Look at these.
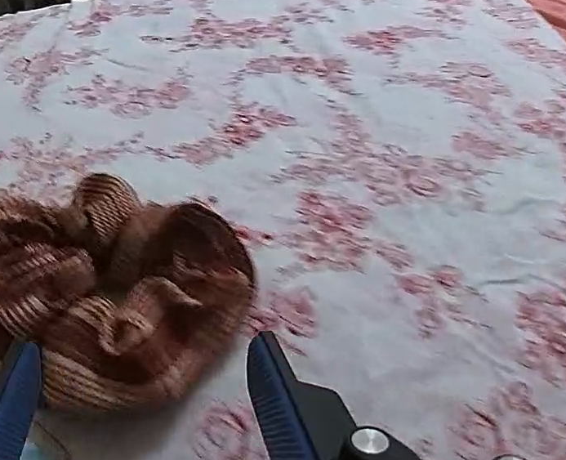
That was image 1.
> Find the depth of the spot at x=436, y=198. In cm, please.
21
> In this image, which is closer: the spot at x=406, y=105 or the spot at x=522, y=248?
spot at x=522, y=248
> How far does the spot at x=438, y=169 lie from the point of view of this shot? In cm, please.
22
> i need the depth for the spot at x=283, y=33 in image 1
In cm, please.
30
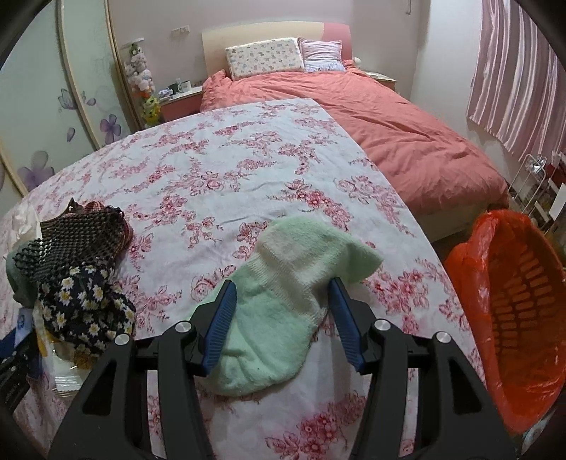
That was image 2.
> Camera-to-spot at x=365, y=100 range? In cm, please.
112
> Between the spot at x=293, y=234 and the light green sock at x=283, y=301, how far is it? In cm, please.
4
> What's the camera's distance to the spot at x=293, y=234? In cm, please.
13
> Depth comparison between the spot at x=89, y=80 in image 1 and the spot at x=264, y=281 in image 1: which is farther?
spot at x=89, y=80 in image 1
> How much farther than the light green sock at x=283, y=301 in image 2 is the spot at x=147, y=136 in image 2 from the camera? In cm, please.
19
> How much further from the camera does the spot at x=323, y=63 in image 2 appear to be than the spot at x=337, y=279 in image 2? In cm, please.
149
